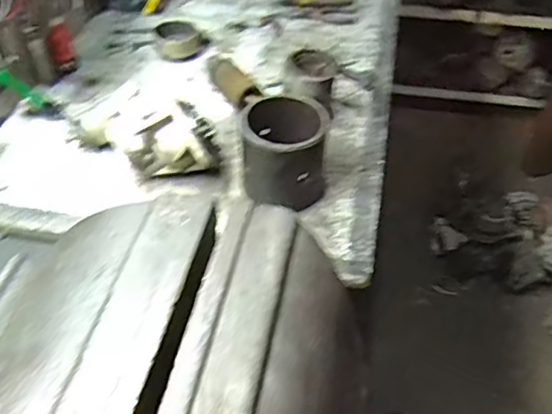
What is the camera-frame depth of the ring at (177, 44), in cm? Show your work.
Opposite edges: (154, 41), (208, 41)
Actual size across the line of sight ≈ 9.4 cm
Size in pixels = 208 - 154 = 54 px
Focal length ≈ 570 px
Depth = focal length × actual size / size in pixels = 570 × 9.4 / 54 = 99.2 cm
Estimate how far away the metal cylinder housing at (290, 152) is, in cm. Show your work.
Opposite edges: (289, 95), (289, 209)
Actual size across the line of sight ≈ 15.0 cm
Size in pixels = 209 - 95 = 114 px
Depth = focal length × actual size / size in pixels = 570 × 15.0 / 114 = 75.0 cm
